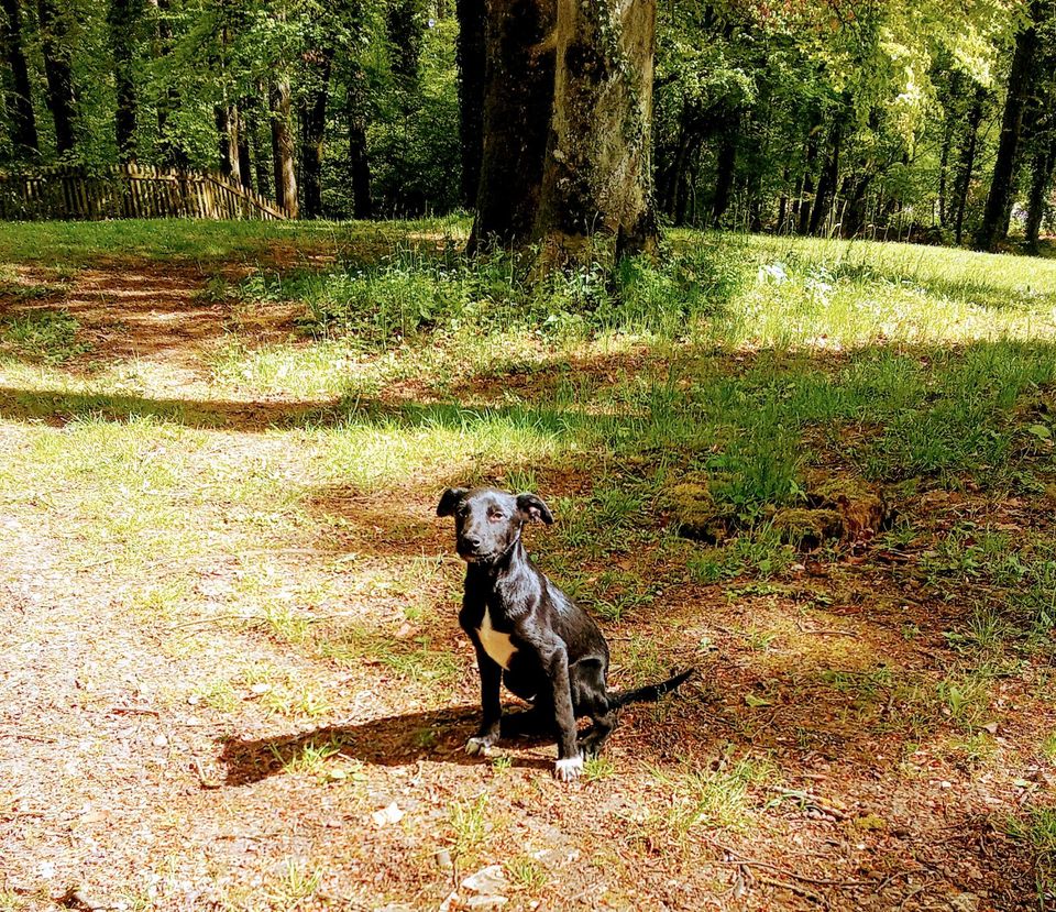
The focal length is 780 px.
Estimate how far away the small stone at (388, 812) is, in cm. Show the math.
Edges: (374, 823), (401, 809)
Real size ≈ 10.2 cm
Size in pixels = √((401 − 374)² + (823 − 809)²) = 30 px
Distance = focal length × real size / size in pixels = 780 × 10.2 / 30 = 265.2 cm
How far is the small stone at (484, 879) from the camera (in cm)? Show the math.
Edges: (460, 887), (502, 870)
Real size ≈ 13.6 cm
Size in pixels = √((502 − 460)² + (887 − 870)²) = 45 px
Distance = focal length × real size / size in pixels = 780 × 13.6 / 45 = 235.7 cm
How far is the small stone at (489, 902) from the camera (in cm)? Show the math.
Edges: (465, 903), (507, 903)
Real size ≈ 12.3 cm
Size in pixels = 507 − 465 = 42 px
Distance = focal length × real size / size in pixels = 780 × 12.3 / 42 = 228.4 cm
